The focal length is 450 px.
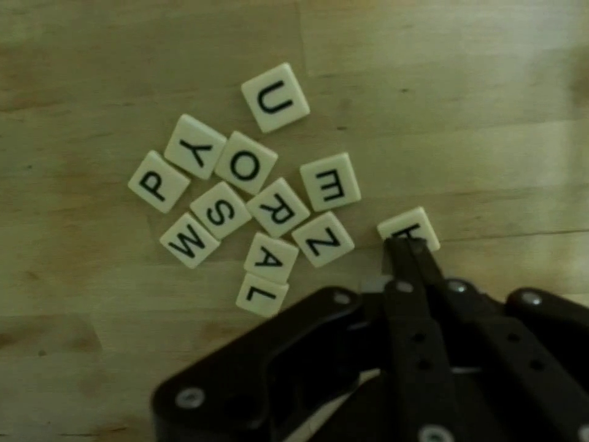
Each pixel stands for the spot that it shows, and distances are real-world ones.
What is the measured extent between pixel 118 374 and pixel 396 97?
186 millimetres

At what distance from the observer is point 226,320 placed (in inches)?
8.05

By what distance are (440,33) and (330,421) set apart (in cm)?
12.2

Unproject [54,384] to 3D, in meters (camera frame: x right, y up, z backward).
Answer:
(-0.122, -0.084, -0.238)

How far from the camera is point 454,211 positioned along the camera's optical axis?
6.56 inches

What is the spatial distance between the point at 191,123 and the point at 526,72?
4.56 inches

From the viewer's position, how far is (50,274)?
209 millimetres

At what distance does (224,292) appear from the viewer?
198 mm

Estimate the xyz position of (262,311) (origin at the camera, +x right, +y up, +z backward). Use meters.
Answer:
(-0.014, -0.039, -0.194)

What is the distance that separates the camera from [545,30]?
0.452 feet

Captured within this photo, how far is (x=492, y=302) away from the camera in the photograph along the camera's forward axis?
4.86 inches

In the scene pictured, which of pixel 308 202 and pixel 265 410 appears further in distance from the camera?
pixel 308 202

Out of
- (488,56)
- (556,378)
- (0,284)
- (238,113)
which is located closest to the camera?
(556,378)

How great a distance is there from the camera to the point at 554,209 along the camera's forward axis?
160mm

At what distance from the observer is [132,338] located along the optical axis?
0.218m

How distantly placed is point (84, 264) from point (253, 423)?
0.475 feet

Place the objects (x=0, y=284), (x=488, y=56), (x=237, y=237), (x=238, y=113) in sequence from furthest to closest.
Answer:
(x=0, y=284) → (x=237, y=237) → (x=238, y=113) → (x=488, y=56)

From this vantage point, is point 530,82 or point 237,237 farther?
point 237,237

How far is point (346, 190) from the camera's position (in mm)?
166

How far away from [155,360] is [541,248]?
17.9 cm

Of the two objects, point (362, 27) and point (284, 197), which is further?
point (284, 197)

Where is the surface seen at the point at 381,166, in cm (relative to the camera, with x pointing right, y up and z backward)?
(3.2, 2.0, -16.4)

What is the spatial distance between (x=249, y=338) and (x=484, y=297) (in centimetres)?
6.6
